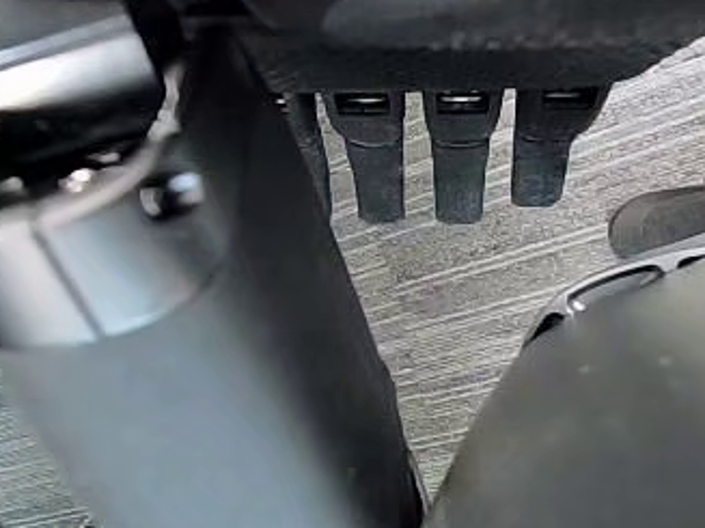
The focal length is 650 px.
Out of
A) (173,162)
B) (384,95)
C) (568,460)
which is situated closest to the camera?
(173,162)

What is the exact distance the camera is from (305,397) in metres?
0.07

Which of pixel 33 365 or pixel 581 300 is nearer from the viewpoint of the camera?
pixel 33 365

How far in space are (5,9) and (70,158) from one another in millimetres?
12

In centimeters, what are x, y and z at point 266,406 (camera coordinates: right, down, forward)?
(-0.8, 1.4, 6.3)

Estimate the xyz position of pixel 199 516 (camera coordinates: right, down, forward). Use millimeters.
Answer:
(-15, 25, 66)

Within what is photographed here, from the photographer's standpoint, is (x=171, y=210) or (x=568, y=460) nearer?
(x=171, y=210)

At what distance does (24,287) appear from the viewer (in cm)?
5.2

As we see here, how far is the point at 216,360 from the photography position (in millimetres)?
58

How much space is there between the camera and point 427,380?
70.1 cm

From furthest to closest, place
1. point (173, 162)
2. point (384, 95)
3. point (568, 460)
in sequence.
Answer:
point (384, 95)
point (568, 460)
point (173, 162)

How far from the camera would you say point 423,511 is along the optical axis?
0.09m

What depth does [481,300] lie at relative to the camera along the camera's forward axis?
67.0 centimetres

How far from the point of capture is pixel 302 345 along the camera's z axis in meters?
0.06

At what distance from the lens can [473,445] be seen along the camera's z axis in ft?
0.30

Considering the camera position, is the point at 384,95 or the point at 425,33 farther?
the point at 384,95

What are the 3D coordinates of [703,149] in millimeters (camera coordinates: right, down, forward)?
(321, -105, 568)

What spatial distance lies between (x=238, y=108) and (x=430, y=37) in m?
0.02

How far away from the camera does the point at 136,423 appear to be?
6.0cm

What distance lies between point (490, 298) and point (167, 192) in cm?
63.3

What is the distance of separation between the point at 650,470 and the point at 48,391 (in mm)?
60

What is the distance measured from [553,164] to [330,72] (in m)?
0.09

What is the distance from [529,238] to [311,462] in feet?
1.99
